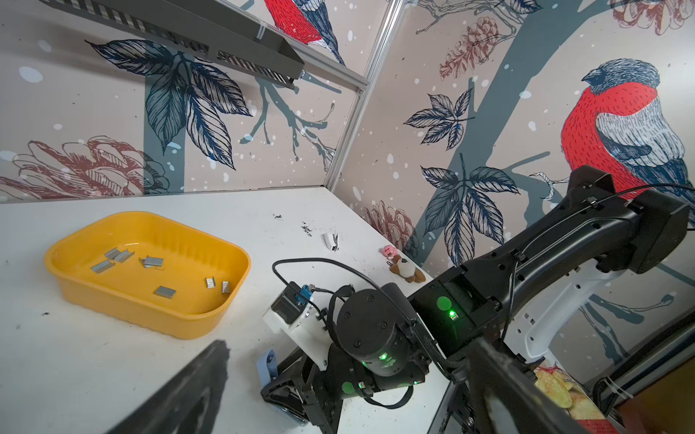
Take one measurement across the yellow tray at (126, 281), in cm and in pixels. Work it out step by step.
Actual size ~ 17.4 cm
Edge pixels: (127, 320), (163, 217)
Size in pixels = sqrt((163 - 127)**2 + (320 - 217)**2) = 109 px
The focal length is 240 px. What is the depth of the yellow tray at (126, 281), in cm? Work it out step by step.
Distance = focal length * actual size / size in pixels = 240 * 17.4 / 109 = 38.3 cm
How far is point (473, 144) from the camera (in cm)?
71.2
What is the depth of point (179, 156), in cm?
62.7
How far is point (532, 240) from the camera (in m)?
0.267
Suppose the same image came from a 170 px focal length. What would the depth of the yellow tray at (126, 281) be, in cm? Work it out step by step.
Distance = focal length * actual size / size in pixels = 170 * 17.4 / 109 = 27.1 cm
